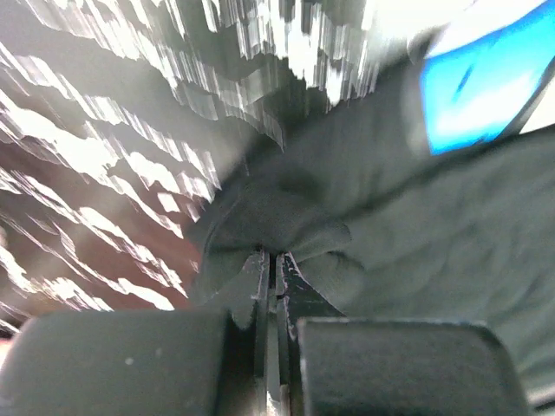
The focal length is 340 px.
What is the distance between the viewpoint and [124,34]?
17.1cm

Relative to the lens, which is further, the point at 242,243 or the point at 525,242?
the point at 525,242

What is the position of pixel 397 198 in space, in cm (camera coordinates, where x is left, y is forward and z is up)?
(-6.9, 19.7, 0.8)

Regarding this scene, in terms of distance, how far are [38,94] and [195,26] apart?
11.1cm

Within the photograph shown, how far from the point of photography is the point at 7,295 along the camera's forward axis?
33.6 centimetres

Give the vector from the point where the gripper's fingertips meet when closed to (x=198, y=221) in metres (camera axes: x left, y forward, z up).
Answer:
(0.054, 0.087, 0.012)

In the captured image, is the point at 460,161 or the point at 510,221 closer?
the point at 460,161

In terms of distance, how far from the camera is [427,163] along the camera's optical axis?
186 millimetres

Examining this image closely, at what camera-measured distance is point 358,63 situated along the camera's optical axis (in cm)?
16.1

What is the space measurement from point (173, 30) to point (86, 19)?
0.046 meters

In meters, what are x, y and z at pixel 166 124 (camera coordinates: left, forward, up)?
(0.065, 0.197, 0.051)

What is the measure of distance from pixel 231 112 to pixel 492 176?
0.150 m

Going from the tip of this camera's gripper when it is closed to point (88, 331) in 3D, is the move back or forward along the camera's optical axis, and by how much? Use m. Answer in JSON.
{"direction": "back", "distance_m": 0.117}

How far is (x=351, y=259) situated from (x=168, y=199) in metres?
0.128

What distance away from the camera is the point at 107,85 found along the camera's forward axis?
18.9 centimetres

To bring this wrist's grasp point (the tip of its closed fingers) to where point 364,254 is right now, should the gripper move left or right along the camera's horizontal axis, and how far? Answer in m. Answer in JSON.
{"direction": "right", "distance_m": 0.057}

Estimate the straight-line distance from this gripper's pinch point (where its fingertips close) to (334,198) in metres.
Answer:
0.068

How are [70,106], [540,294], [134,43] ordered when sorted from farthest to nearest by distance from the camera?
[540,294], [70,106], [134,43]

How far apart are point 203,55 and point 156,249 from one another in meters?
0.150

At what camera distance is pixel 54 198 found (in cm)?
24.7

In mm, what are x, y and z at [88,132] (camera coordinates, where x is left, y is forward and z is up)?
(119, 209, 49)

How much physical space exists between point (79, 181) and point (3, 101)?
62mm

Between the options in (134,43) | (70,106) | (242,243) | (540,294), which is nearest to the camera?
(242,243)

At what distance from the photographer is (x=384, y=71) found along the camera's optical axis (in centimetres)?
16.1

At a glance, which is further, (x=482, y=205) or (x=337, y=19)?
(x=482, y=205)

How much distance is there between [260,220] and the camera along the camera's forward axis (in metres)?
0.151

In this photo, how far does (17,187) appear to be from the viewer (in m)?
0.247
